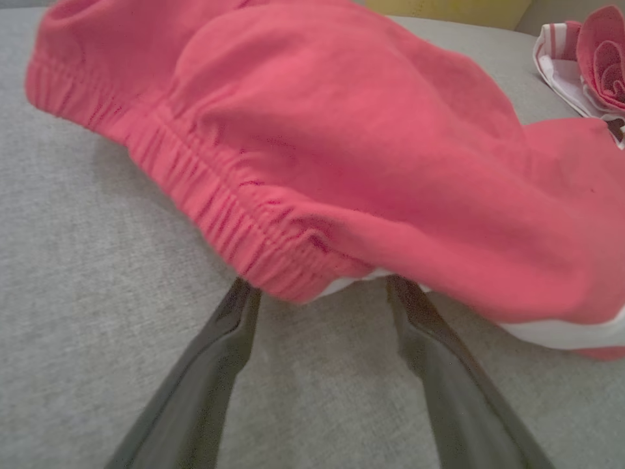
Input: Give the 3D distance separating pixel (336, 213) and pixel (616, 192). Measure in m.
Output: 0.180 m
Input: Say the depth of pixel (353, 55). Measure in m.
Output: 0.080 m
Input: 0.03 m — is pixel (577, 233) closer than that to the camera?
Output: no
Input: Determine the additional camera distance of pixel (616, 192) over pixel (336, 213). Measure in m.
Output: 0.086 m
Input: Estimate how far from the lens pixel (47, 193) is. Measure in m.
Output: 0.117 m
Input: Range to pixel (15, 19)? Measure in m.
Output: 0.197 m
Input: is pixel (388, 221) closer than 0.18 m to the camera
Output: yes
